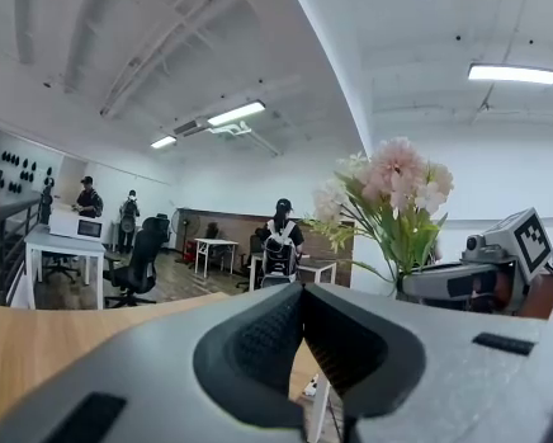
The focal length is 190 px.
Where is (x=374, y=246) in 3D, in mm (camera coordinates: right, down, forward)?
(1517, 432, 2770)

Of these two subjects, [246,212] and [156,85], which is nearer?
[156,85]

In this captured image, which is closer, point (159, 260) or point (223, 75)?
point (223, 75)

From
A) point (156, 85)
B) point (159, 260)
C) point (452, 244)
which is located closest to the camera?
point (452, 244)

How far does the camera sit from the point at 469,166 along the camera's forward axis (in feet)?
6.554

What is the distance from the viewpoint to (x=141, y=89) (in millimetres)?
2831

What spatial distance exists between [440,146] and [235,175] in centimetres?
430.4

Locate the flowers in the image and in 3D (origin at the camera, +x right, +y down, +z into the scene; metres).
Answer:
[391,188], at (0.118, -0.031, 0.173)

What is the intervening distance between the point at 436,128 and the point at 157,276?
5.601 meters

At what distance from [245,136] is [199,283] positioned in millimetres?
2824

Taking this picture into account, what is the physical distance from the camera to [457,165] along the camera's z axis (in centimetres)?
210.7

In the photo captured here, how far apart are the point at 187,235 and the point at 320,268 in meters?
3.945

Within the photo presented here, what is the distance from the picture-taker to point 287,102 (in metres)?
2.820

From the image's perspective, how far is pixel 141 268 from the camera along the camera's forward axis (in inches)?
72.94

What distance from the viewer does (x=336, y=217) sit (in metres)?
0.229

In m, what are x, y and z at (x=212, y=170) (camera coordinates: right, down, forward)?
(-1.779, -1.355, 5.030)

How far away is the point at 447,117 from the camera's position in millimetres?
2063

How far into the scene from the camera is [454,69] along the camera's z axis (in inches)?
51.66
